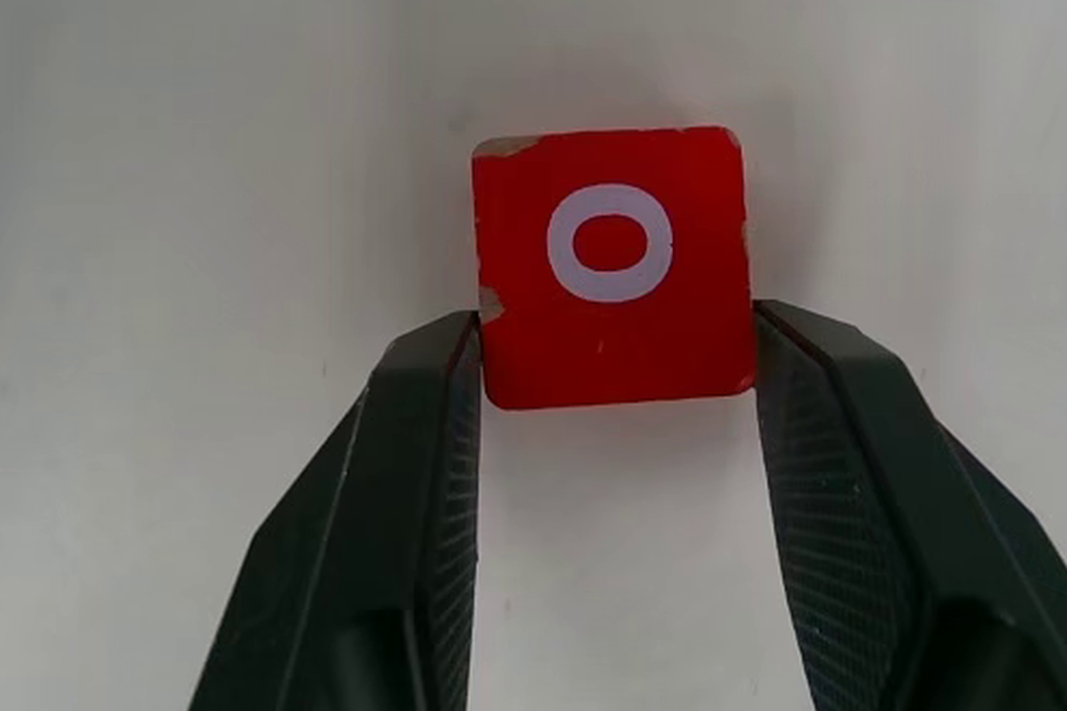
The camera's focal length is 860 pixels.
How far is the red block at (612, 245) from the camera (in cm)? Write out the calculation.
Real span ≈ 3.1 cm
Edges: (605, 133), (622, 402)
Apparent span = √((622 − 605)² + (402 − 133)²) = 270 px
Distance = focal length × real span ÷ apparent span = 860 × 3.1 ÷ 270 = 9.9 cm
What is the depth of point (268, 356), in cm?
11.2
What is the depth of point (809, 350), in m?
0.082
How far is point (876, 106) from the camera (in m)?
0.112
